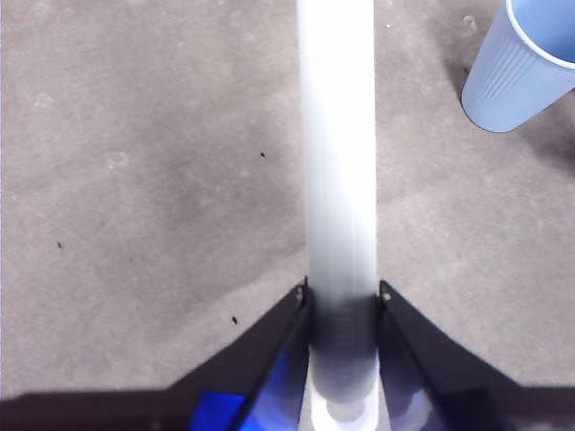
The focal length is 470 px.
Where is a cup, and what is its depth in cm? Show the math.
Location: (557, 29)
Edge pixels: (504, 3), (565, 92)
Apparent size = sqrt((565 - 504)^2 + (92 - 3)^2) = 108 px
Actual size ≈ 7.3 cm
Distance from the camera = focal length * actual size / apparent size = 470 * 7.3 / 108 = 31.8 cm
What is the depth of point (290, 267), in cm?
32.9
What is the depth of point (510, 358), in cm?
33.2
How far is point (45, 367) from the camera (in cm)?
28.6
